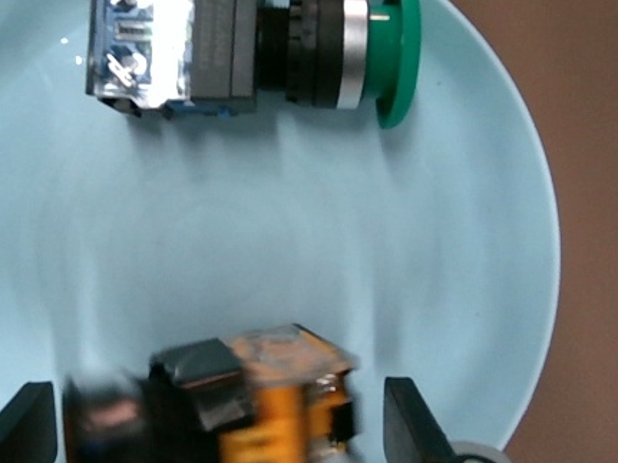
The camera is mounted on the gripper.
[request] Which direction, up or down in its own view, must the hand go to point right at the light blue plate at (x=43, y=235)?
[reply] I'd say up.
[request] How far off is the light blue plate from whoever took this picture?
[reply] The light blue plate sits about 16 cm away.
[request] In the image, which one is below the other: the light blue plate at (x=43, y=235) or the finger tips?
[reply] The finger tips appear below the light blue plate at (x=43, y=235) in the image.
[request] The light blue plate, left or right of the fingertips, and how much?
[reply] About 5 cm left.
